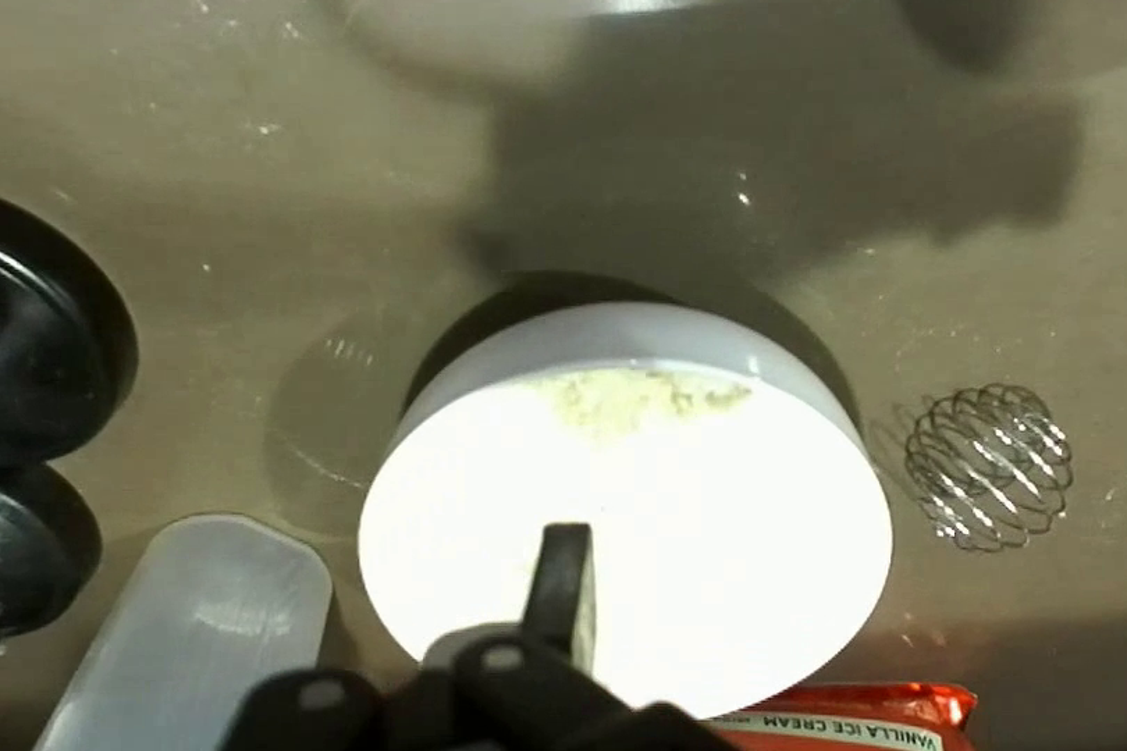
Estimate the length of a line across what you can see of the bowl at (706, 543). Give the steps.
Actual span ≈ 15.3 cm
Edge pixels: (387, 449), (890, 553)
Apparent span = √((890 − 387)² + (553 − 449)²) = 514 px
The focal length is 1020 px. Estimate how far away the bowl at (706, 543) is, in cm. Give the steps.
Distance from the camera = focal length × actual span / apparent span = 1020 × 15.3 / 514 = 30.4 cm
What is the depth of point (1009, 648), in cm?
46.2
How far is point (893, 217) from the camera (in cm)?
31.9
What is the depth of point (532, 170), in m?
0.304
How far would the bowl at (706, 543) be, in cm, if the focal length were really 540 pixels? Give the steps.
Distance from the camera = focal length × actual span / apparent span = 540 × 15.3 / 514 = 16.1 cm
